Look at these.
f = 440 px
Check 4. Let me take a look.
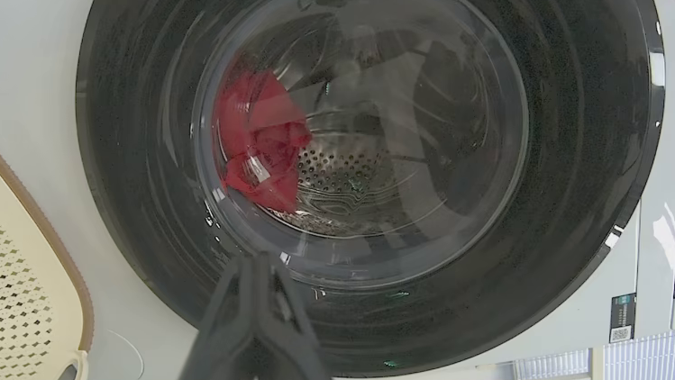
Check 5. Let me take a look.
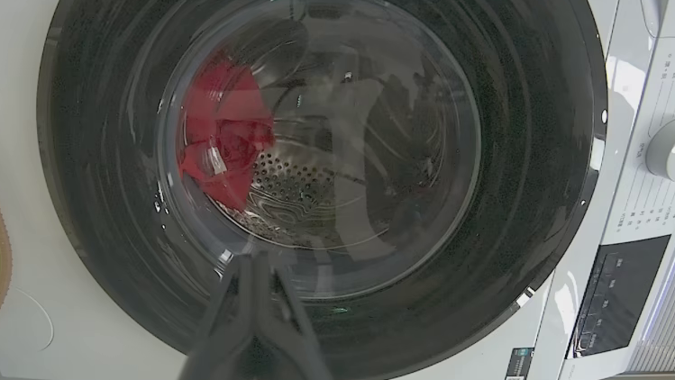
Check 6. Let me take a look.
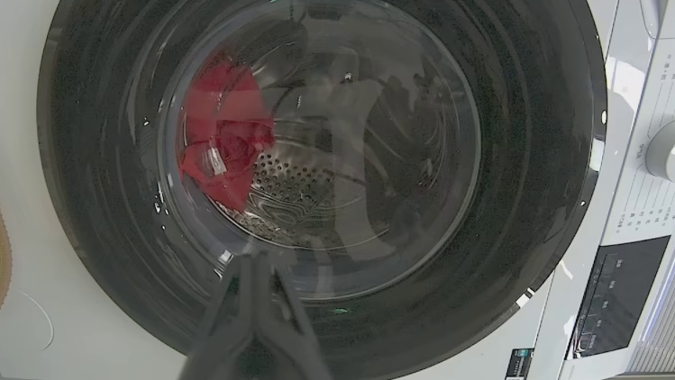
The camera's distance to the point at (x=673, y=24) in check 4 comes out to 0.350 m.
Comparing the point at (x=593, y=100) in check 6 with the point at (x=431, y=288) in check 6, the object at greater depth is the point at (x=431, y=288) in check 6.
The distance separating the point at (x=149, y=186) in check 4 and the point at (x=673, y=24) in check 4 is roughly 0.429 m.
